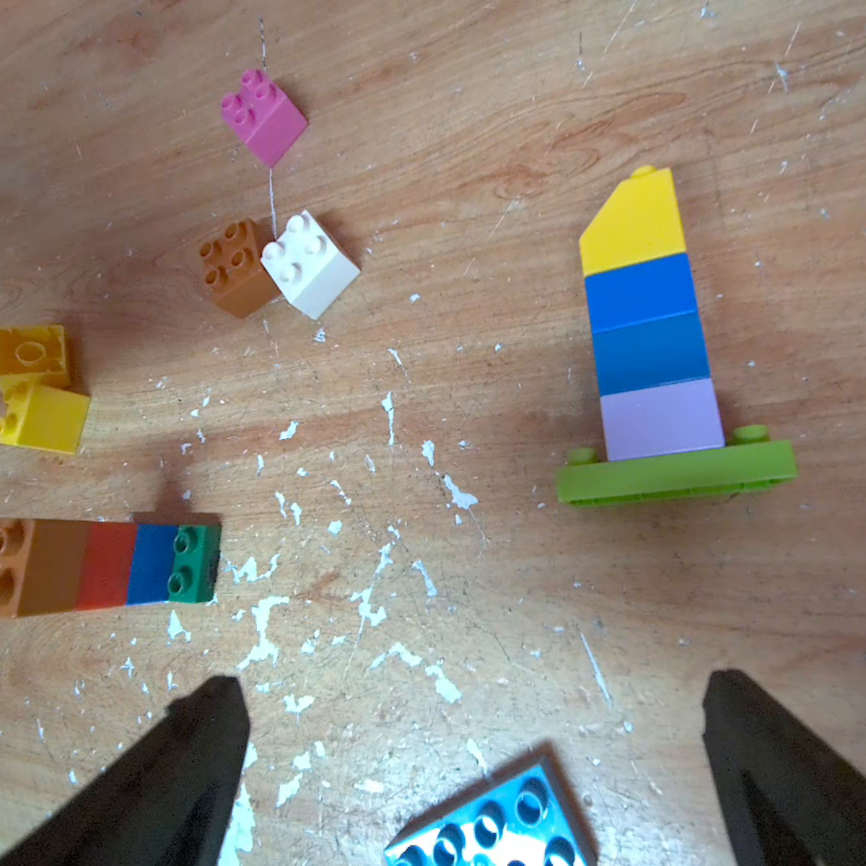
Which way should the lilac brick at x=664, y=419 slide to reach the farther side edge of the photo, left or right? left
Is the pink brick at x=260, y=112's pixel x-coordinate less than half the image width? yes
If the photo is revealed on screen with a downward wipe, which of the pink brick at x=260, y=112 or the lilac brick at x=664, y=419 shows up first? the pink brick
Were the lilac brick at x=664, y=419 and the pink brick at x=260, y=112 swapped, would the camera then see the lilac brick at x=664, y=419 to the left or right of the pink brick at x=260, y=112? left
